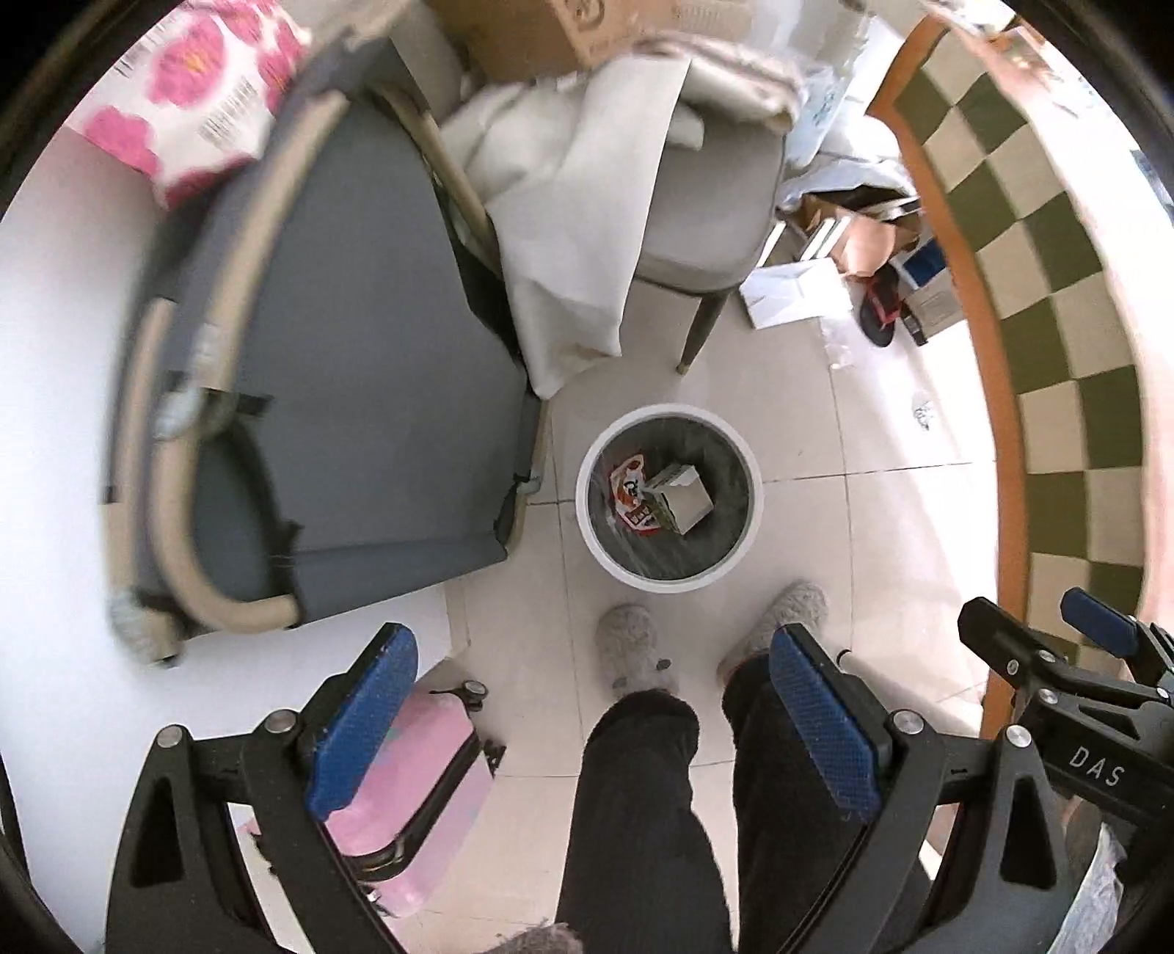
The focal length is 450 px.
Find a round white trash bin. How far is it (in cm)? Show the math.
Position in the image: (609, 555)
Edge pixels: (668, 404), (668, 592)
Size in pixels = 592 − 404 = 188 px
True size ≈ 24.6 cm
Depth = focal length × true size / size in pixels = 450 × 24.6 / 188 = 58.9 cm
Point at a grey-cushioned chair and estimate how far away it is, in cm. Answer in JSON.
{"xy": [352, 382], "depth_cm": 29.7}
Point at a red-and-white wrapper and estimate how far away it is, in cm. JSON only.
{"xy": [633, 497], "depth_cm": 76.0}
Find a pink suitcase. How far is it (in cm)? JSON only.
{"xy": [411, 793], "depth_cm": 49.9}
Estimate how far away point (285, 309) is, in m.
0.206
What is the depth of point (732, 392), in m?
0.840
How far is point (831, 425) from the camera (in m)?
0.830
